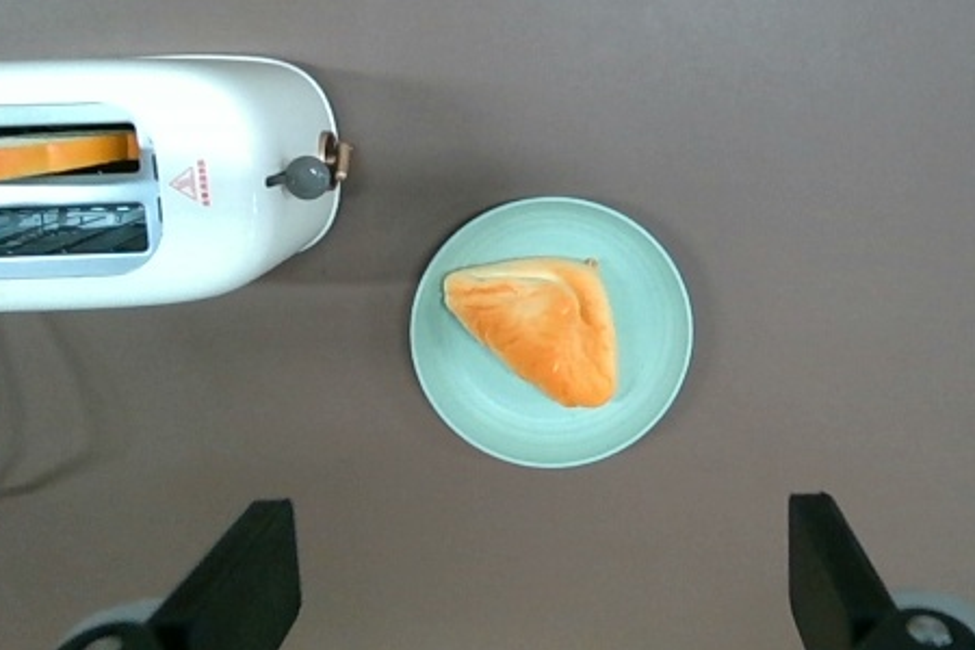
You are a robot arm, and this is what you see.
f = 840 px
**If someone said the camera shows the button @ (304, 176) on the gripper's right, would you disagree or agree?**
disagree

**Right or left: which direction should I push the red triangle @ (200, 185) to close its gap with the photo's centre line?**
right

